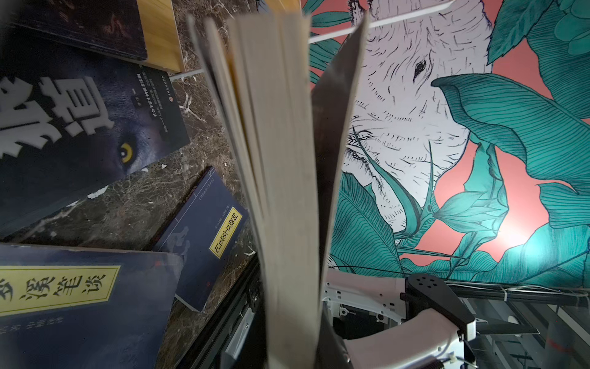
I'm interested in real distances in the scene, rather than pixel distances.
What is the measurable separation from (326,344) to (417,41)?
0.79 metres

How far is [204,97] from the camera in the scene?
384 millimetres

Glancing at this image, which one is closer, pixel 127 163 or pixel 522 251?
pixel 127 163

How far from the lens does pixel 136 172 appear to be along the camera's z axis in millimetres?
256

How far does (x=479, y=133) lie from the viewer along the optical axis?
0.62 meters

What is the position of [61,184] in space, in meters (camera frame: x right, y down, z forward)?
(-0.196, 0.005, 0.178)

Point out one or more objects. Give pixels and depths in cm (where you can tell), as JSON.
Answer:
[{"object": "purple-navy book", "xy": [280, 160]}, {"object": "black book", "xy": [80, 128], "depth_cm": 19.2}]

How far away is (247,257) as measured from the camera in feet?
1.63

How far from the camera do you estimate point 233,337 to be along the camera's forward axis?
421mm

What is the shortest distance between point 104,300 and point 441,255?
915 millimetres

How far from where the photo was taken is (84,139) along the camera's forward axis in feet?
0.64

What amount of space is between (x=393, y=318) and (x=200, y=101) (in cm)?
52.3

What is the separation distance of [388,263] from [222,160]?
72.9cm

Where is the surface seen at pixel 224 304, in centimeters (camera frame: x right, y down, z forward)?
(-12.7, 23.2, 40.7)

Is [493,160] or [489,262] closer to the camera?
[493,160]

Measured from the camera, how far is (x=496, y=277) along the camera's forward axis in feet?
2.33

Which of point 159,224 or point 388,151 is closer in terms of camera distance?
point 159,224

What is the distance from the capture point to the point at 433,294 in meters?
0.36
